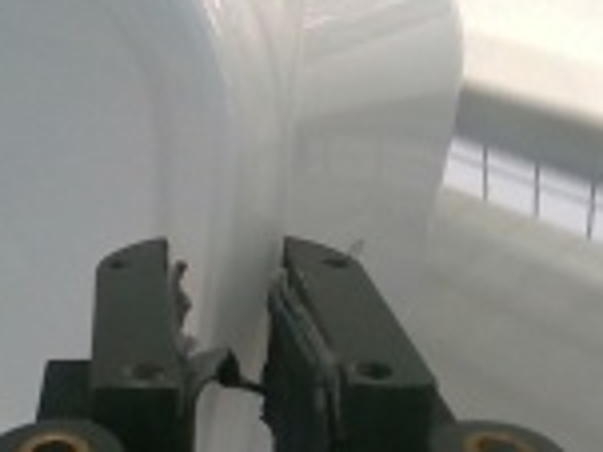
1. Measured from the camera, is the point at (229, 286) farther than the point at (597, 238)?
a: No
b: Yes
a
2. Which sits in front relative to the camera, the point at (525, 414) or the point at (217, 270)?
a: the point at (217, 270)
b: the point at (525, 414)
a
3. Determine the additional camera distance of the point at (465, 410) over the point at (145, 94).
a: 24 centimetres
b: 50 centimetres
c: 34 centimetres
d: 73 centimetres
a
4. Measure how far the point at (145, 94) and the point at (597, 238) are from each other.
a: 33 centimetres
b: 76 centimetres
c: 50 centimetres
a
5. Judging from the image, how far is the point at (581, 338) from the point at (217, 270)?
a: 29 centimetres
b: 14 centimetres
c: 58 centimetres
a
6. What's the z-distance of the point at (581, 338) from the camera?
a: 8 centimetres
b: 17 centimetres
c: 36 centimetres
c
7. For the log: distance between the point at (525, 414) and the point at (229, 286)?
a: 16 centimetres
b: 66 centimetres
c: 26 centimetres
d: 42 centimetres
c
